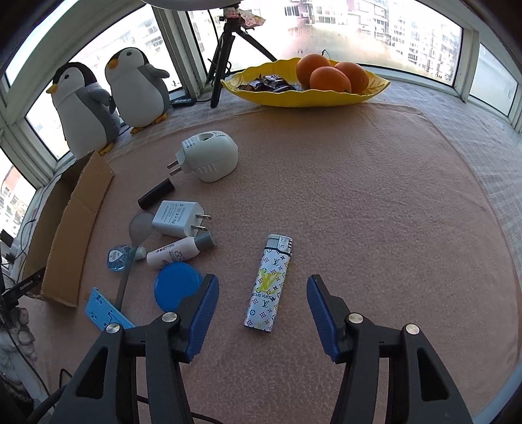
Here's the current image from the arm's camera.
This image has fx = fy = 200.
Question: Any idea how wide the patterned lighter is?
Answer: Approximately 2.3cm.

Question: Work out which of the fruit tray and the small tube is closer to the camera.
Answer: The small tube.

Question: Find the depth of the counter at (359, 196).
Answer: Approximately 19.3cm.

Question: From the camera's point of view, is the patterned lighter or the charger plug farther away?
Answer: The charger plug.

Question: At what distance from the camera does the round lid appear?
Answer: Approximately 16.2cm.

